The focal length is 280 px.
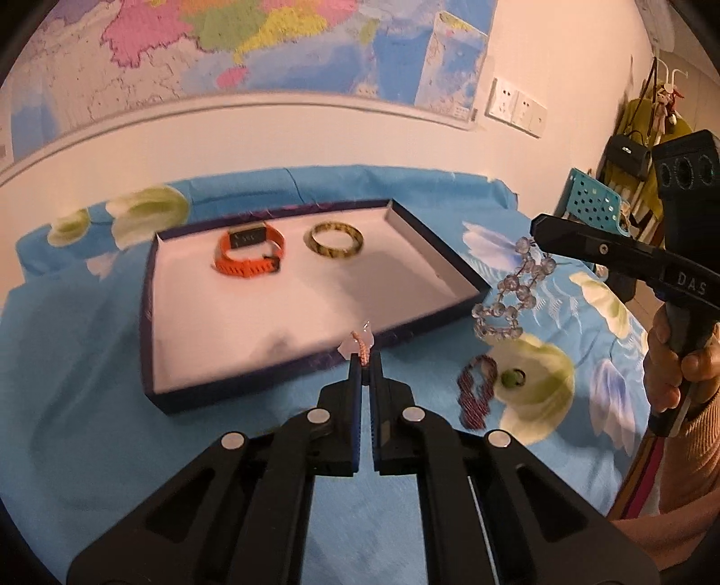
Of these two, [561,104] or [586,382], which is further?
[561,104]

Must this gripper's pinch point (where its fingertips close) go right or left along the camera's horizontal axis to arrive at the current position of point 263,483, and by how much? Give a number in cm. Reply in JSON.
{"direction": "left", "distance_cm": 2.3}

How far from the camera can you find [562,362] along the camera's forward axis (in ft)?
0.759

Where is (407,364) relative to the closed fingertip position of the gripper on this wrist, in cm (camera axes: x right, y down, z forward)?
(3.5, 2.3, 7.8)

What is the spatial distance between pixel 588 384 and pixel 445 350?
18.4cm

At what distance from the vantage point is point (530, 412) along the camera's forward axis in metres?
0.188

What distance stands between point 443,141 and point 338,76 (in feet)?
0.768

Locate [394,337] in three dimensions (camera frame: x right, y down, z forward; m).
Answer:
(0.024, 0.036, 0.207)

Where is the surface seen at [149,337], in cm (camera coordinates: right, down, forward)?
(-15.2, 3.4, 15.3)

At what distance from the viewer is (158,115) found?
0.213 meters

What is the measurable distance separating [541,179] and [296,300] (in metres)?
0.809

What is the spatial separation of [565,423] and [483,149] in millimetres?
528

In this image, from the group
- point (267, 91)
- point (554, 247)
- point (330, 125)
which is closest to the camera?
point (554, 247)

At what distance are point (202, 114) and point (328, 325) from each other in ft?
0.974

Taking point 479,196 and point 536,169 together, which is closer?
point 479,196

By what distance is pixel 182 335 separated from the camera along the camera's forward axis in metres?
0.182

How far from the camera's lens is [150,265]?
0.195 meters

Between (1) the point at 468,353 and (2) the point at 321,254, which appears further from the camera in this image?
(2) the point at 321,254

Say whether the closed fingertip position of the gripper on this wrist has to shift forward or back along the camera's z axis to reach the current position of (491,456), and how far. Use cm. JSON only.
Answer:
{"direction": "back", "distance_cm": 7.3}

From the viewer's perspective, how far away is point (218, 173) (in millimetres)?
308

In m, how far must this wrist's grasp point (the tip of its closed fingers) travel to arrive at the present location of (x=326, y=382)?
0.068

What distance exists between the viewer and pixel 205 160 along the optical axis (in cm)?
28.8

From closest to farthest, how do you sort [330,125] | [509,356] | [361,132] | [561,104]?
[509,356]
[330,125]
[361,132]
[561,104]

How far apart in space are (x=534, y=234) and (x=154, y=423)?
0.257 metres

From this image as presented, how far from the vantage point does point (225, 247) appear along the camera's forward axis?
251 millimetres

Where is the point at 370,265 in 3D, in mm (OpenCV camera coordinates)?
(8, -26, 290)

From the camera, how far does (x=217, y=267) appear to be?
23.5cm
